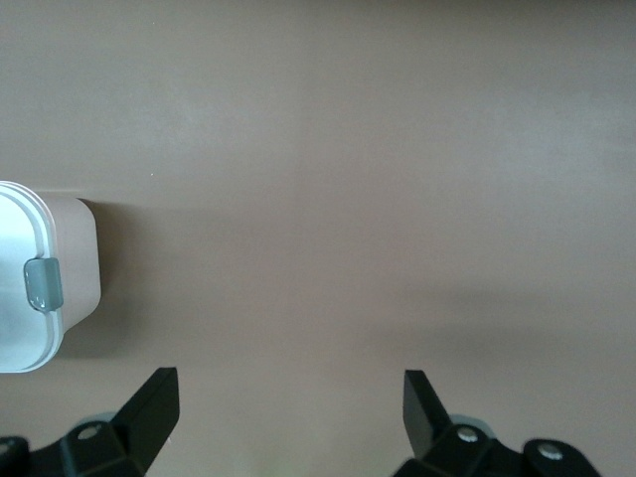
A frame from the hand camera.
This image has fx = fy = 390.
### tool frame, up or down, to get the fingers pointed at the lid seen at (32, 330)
It's down.

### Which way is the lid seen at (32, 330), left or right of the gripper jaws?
Hmm, left.

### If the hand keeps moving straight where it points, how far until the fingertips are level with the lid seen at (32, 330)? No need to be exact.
The lid seen at (32, 330): 0.29m.

